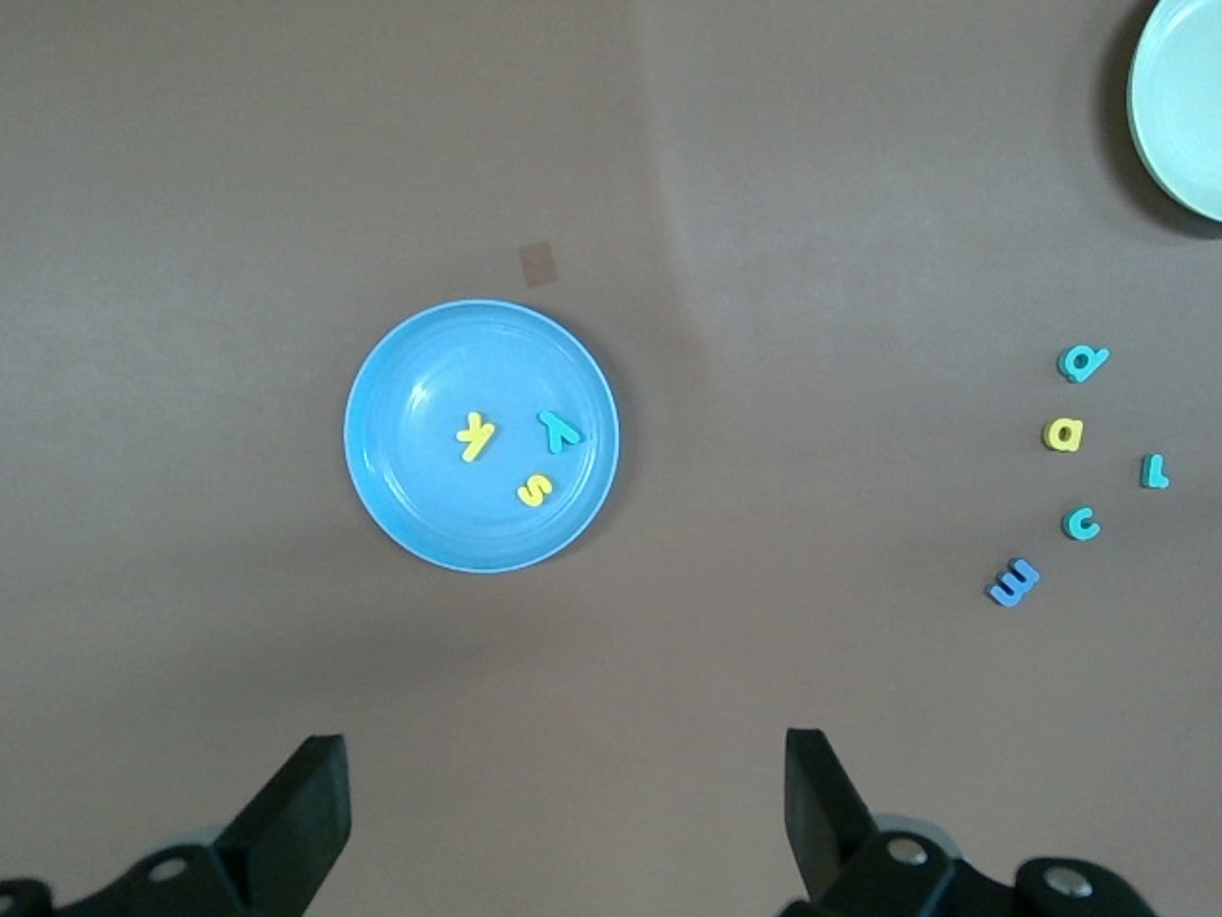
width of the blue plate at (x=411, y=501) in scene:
19.7 cm
